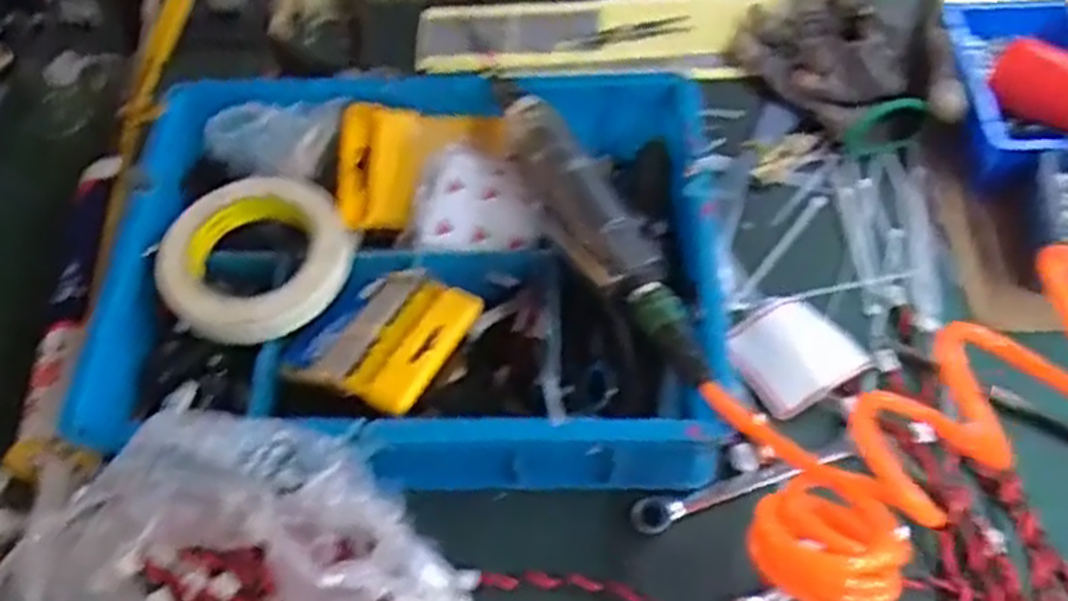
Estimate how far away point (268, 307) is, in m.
0.534
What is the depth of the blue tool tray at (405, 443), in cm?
56.1
